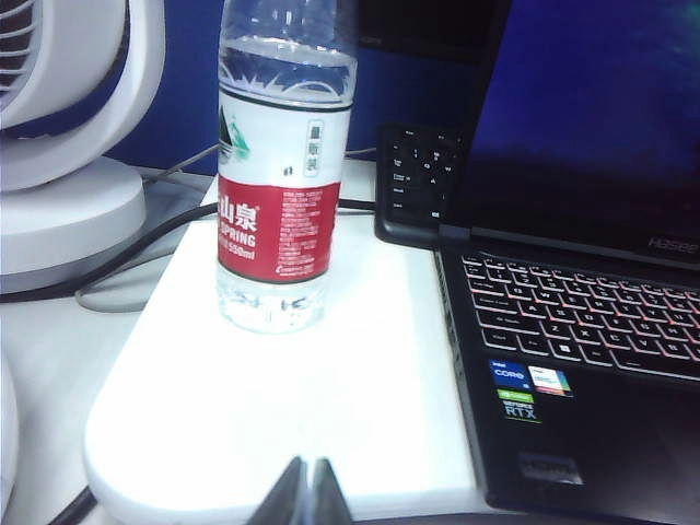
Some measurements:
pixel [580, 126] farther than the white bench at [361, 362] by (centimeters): 7
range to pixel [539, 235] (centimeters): 39
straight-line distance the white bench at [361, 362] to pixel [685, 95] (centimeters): 28
